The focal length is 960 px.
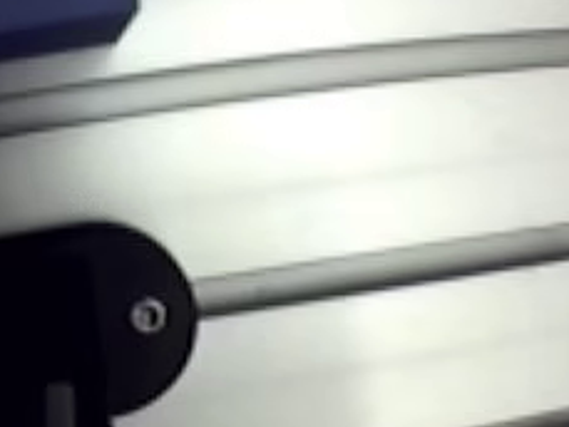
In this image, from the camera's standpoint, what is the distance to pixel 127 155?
0.22 meters

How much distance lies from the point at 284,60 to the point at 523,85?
0.06m

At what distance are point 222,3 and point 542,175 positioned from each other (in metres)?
0.09

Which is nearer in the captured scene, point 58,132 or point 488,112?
point 58,132

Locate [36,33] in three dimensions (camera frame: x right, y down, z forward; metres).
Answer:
(-0.041, -0.031, 0.157)

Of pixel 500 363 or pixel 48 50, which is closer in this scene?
pixel 48 50

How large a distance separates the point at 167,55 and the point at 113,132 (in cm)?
2.2

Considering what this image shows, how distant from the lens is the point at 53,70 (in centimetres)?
21.4

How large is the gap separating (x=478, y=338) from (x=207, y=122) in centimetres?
8.9

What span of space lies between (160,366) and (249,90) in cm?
6.9

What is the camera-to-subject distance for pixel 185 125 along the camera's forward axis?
221 mm

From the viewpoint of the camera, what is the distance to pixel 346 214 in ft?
0.76

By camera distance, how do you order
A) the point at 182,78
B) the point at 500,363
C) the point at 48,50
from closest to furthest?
the point at 48,50 < the point at 182,78 < the point at 500,363

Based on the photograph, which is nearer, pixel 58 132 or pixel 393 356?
pixel 58 132

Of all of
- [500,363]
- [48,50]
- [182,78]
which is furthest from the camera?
[500,363]

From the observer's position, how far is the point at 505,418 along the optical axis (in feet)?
0.81

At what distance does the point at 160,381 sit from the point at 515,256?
0.328 ft

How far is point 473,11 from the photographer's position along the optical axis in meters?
0.23

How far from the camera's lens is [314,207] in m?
0.23

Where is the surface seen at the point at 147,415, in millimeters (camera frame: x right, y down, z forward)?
(-33, 49, 226)

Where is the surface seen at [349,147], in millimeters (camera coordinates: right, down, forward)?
(16, -16, 230)

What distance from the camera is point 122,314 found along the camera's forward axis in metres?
0.21

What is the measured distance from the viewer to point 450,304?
240mm
